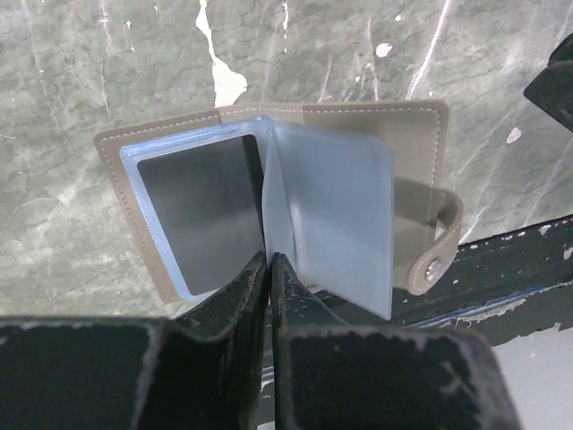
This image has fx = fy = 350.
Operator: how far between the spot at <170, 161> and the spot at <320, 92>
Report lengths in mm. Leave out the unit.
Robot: 82
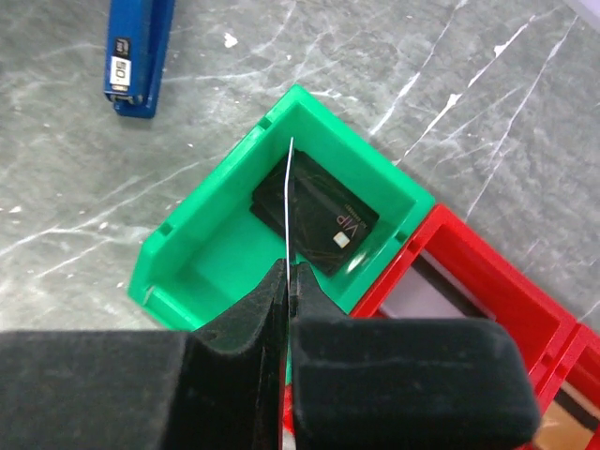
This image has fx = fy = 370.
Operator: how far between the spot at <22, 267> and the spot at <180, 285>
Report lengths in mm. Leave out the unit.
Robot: 124
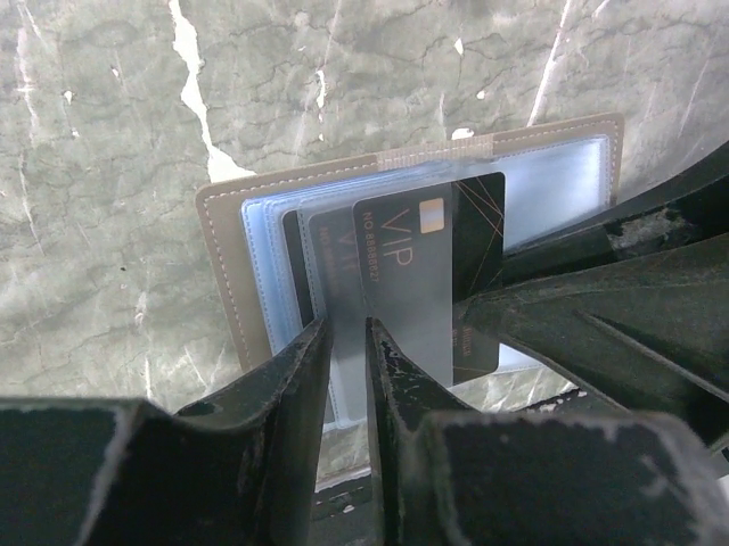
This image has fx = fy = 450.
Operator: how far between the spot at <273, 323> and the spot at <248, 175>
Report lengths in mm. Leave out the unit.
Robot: 51
